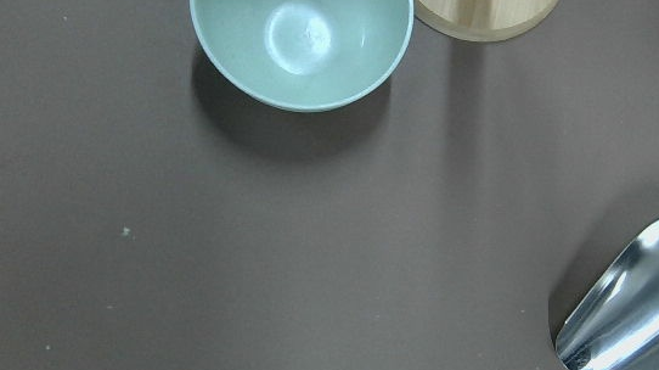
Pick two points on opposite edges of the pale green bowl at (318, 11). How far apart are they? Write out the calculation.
Physical size: about 13.3 cm
Opposite edges: (191, 11), (412, 11)
Size in pixels = 412 - 191 = 221 px
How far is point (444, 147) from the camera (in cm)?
40.6
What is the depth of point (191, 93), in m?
0.378
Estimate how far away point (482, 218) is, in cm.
40.5
